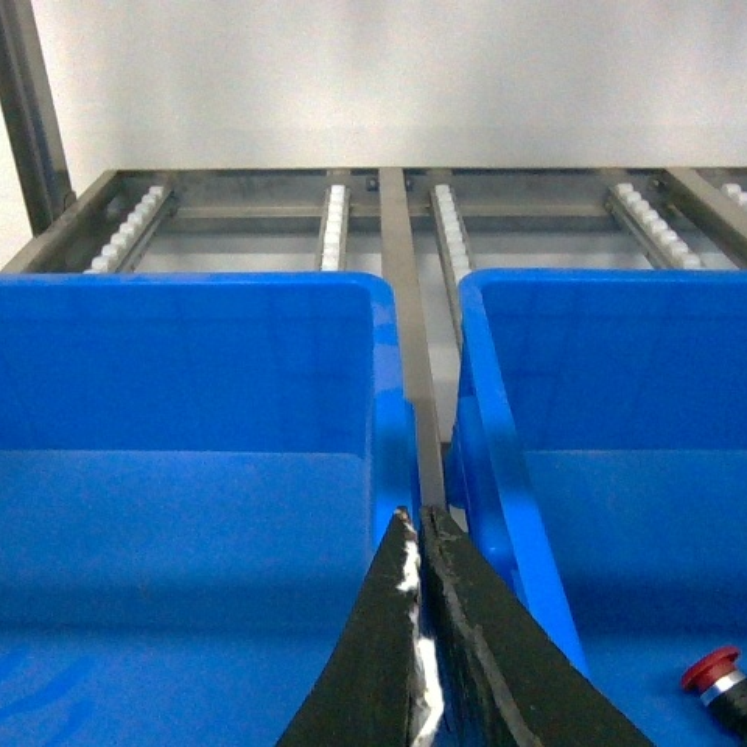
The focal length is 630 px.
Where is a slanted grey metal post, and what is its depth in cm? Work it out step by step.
Position in the image: (22, 108)
Edges: (5, 119), (53, 107)
Apparent size = √((53 − 5)² + (119 − 107)²) = 49 px
Actual size ≈ 6.5 cm
Distance from the camera = focal length × actual size ÷ apparent size = 630 × 6.5 ÷ 49 = 83.6 cm
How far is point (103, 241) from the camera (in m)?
0.93
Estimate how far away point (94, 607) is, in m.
0.40
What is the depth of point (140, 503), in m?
0.46
